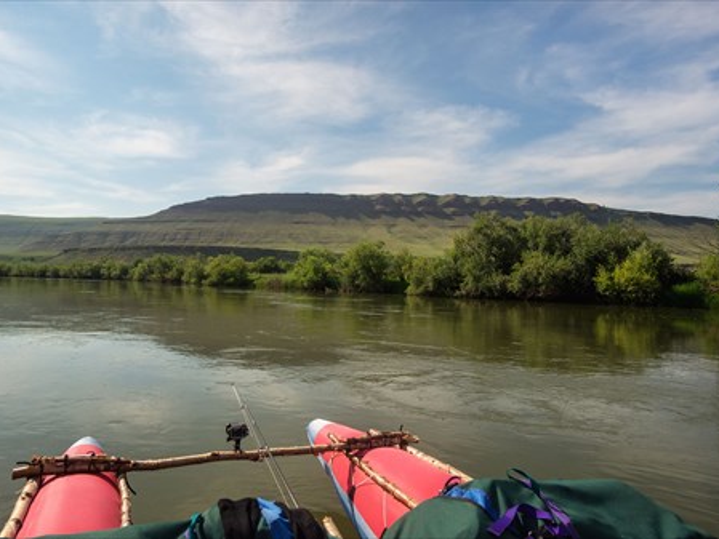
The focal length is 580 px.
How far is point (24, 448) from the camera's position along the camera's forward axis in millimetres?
10126

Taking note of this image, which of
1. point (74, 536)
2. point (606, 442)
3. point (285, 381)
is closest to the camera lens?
point (74, 536)

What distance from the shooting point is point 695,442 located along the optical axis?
1179 cm

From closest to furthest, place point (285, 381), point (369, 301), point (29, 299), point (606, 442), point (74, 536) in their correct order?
point (74, 536), point (606, 442), point (285, 381), point (29, 299), point (369, 301)

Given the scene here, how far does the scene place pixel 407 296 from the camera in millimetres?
61805

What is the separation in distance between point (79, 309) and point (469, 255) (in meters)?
39.8

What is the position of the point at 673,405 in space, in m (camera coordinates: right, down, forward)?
(7.74, 3.38, 14.84)

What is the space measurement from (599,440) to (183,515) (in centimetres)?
813

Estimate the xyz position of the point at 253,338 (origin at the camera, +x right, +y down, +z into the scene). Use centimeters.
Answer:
(-473, 308, 2547)

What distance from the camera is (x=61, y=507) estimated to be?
5592mm

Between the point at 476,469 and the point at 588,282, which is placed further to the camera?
the point at 588,282

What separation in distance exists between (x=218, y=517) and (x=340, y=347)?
62.6ft

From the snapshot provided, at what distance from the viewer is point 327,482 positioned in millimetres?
8759

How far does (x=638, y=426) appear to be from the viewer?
42.0 feet

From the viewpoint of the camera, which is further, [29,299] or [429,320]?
[29,299]

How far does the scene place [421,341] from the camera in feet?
84.0

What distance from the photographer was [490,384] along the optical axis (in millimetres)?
16621

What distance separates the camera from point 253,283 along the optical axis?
258ft

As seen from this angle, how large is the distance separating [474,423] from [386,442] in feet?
15.8

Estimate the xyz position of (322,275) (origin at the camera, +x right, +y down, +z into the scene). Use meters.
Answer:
(-4.68, 0.83, 72.29)

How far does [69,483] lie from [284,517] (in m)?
3.39

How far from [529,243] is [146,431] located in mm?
54609

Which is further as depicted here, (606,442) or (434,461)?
(606,442)
